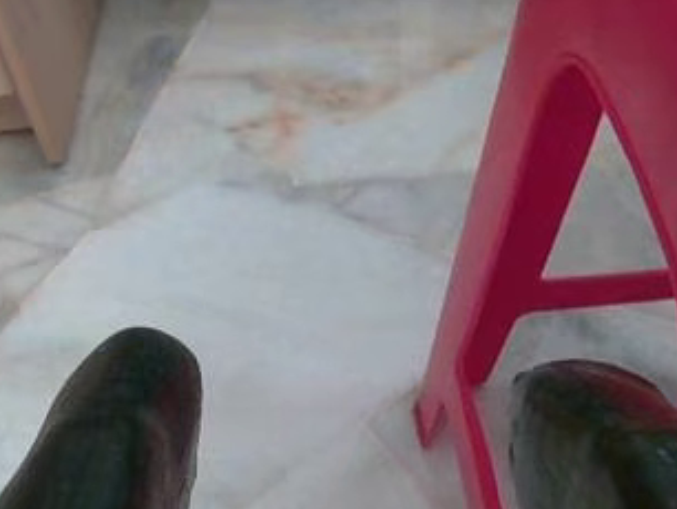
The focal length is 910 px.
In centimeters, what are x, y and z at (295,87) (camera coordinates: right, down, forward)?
(-4.7, -17.5, 95.8)

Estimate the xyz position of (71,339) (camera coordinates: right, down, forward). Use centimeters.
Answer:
(-22.9, 7.3, 75.1)

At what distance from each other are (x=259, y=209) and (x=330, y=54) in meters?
0.239

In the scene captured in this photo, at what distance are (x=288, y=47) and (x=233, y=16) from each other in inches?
3.76

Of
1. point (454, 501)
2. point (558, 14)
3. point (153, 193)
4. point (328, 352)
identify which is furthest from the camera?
point (153, 193)

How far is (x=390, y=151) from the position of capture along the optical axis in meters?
0.885

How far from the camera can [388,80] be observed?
95.7 centimetres

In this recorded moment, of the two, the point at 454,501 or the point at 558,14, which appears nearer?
the point at 558,14

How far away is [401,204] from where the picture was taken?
32.92 inches

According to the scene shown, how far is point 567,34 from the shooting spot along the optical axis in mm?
333

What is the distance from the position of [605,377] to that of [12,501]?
60 millimetres

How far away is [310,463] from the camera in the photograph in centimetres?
66.2

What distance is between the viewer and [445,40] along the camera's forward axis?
99.7 cm

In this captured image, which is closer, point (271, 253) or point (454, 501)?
point (454, 501)

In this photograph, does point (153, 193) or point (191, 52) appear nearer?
point (153, 193)

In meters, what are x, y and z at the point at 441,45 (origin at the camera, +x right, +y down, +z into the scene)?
(0.110, -0.224, 0.991)

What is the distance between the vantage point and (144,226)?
32.88 inches

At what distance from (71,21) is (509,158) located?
666 millimetres

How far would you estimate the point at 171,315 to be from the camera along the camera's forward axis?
0.762 metres

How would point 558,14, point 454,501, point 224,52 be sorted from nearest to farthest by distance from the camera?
point 558,14, point 454,501, point 224,52

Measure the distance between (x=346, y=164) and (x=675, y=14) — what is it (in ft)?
2.071

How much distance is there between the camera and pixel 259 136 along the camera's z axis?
0.911 metres

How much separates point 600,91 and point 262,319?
19.16 inches
